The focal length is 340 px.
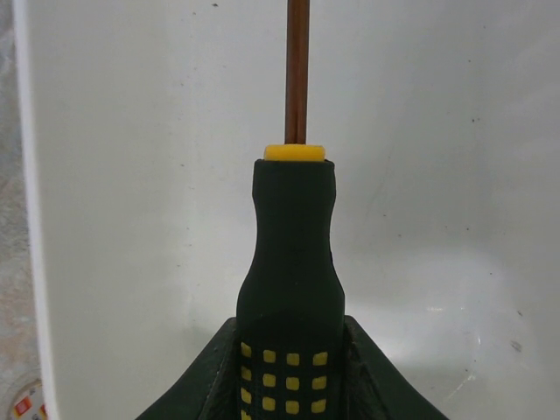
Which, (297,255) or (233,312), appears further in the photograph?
(233,312)

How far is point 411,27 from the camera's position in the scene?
0.131 meters

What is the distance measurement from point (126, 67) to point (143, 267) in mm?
86

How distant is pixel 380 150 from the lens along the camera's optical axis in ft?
0.454

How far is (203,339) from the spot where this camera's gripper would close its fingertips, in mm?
89

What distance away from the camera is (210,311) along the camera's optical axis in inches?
6.56

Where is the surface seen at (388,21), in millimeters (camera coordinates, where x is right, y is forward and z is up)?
(41, 133, 74)

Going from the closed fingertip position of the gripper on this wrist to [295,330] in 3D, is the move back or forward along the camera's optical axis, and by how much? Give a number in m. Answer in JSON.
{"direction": "back", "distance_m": 0.024}

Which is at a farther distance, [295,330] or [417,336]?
[417,336]

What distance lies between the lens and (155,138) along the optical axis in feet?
0.523

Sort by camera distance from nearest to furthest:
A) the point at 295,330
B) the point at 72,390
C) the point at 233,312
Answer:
1. the point at 295,330
2. the point at 72,390
3. the point at 233,312

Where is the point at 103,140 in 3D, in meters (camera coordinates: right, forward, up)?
(-0.070, 0.133, 0.027)

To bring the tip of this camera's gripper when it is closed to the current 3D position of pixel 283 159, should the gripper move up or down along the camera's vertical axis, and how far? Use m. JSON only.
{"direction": "up", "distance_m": 0.046}

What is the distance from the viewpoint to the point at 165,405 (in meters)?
0.055

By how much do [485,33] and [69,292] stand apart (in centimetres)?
17.6

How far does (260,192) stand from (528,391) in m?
0.137

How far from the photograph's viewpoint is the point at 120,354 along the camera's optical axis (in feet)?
0.456

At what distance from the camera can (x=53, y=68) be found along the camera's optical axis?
11.3 centimetres

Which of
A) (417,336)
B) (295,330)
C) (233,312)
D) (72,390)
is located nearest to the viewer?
(295,330)

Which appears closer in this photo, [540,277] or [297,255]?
[297,255]

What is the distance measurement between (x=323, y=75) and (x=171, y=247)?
0.347 feet

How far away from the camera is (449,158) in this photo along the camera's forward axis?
131 millimetres

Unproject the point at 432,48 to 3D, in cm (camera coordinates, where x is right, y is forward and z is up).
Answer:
(5.7, 12.9, 6.2)

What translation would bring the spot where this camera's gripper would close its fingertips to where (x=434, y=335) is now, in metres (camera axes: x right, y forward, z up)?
(0.059, 0.043, -0.016)

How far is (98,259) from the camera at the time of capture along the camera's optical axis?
0.429ft

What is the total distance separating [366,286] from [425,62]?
92 mm

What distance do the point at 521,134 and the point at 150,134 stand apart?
0.152 meters
